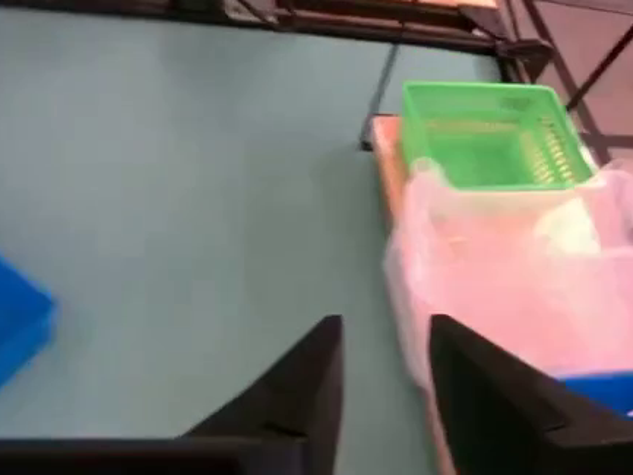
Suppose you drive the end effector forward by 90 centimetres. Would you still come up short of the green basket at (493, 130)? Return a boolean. False
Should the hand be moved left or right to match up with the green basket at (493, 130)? right
